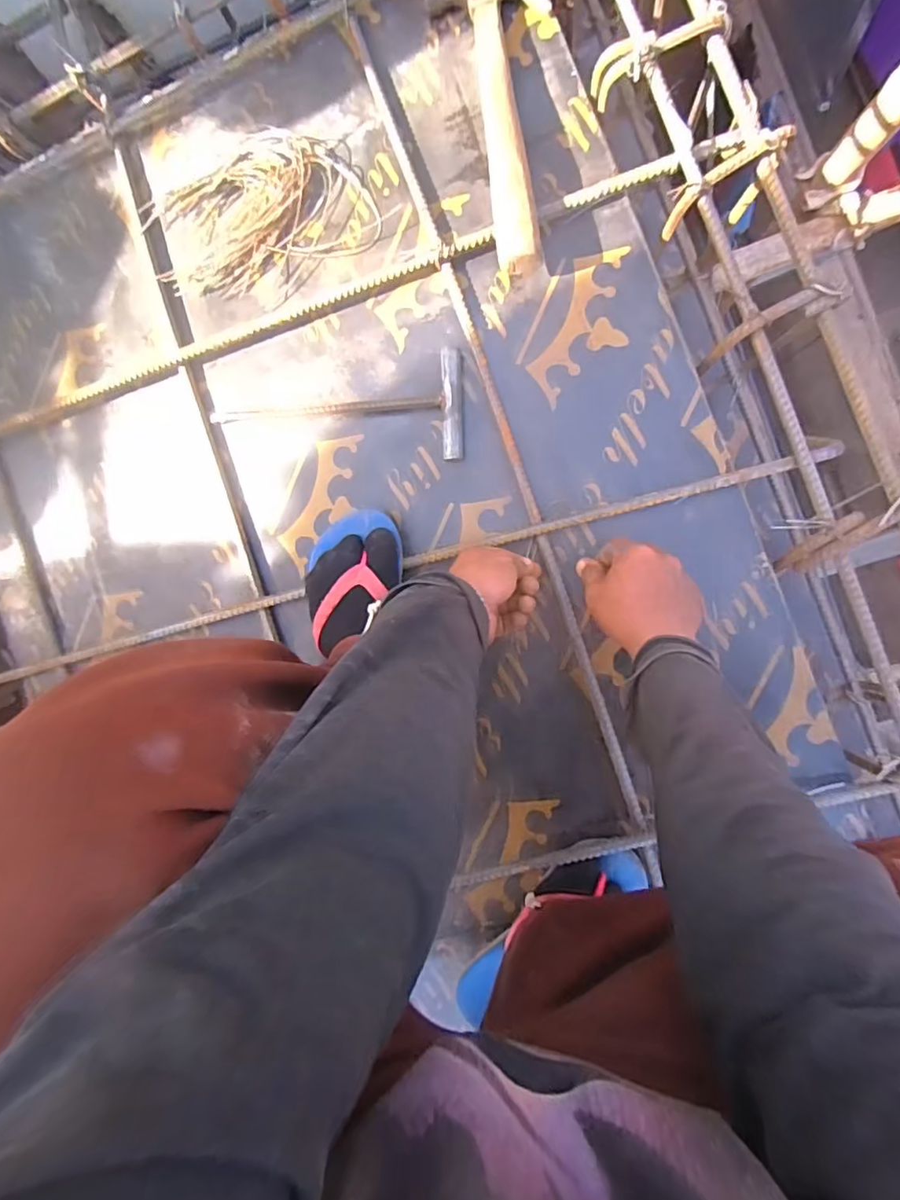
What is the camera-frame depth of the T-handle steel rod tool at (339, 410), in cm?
62.1
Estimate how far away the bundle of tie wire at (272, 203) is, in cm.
63.1
